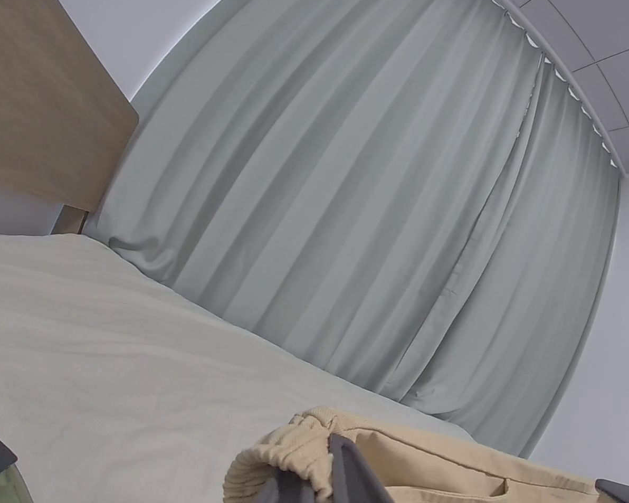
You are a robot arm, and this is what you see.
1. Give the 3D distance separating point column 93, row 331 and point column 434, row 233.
1.22 meters.
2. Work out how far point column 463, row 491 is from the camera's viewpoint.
0.09 meters.
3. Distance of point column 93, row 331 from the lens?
0.35 meters.
